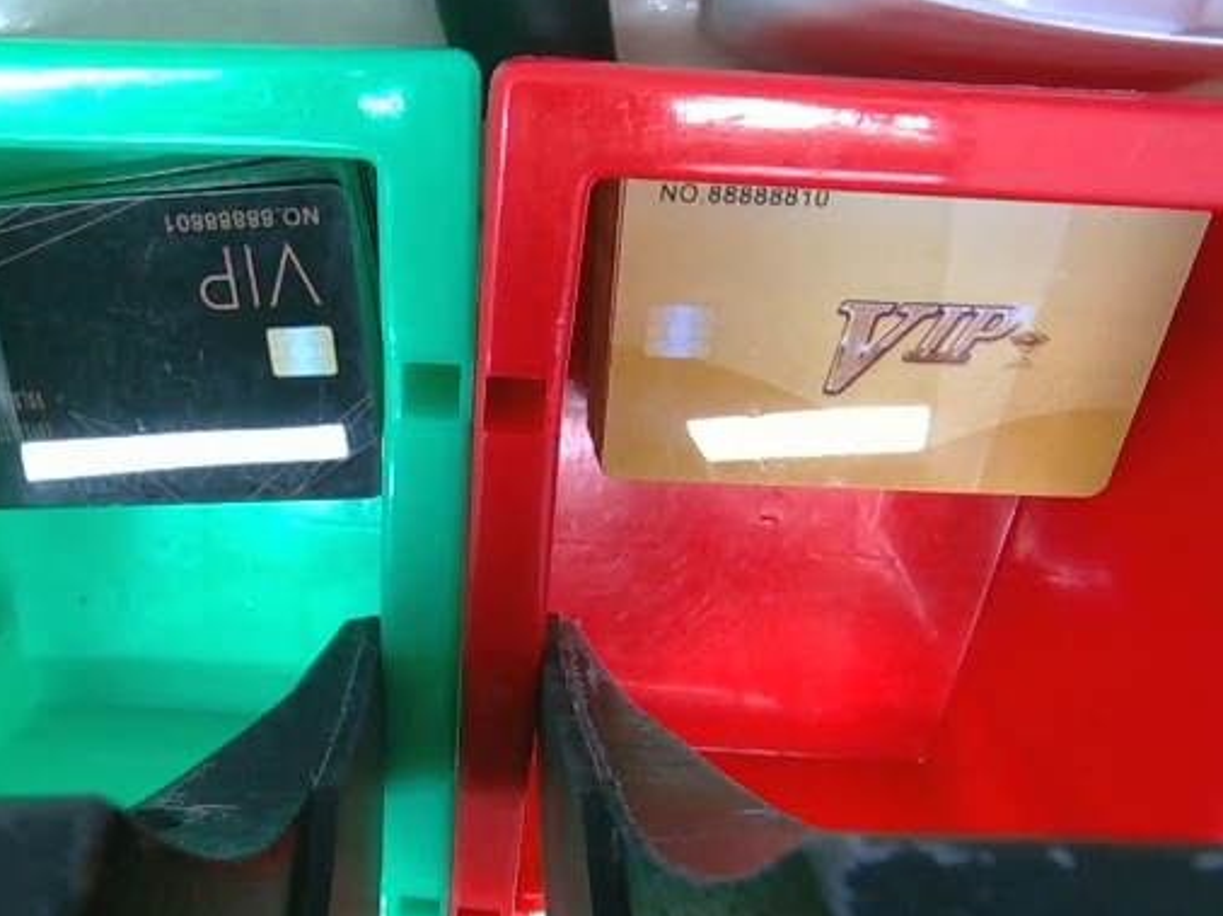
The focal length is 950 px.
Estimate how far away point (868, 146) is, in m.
0.096
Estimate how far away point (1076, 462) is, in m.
0.149
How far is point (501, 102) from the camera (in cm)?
9.8
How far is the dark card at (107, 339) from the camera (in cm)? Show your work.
Physical size ≈ 5.2 cm
Edge pixels: (102, 182), (113, 503)
Size in pixels = √((113 − 102)² + (503 − 182)²) = 321 px
Depth = focal length × physical size / size in pixels = 950 × 5.2 / 321 = 15.4 cm
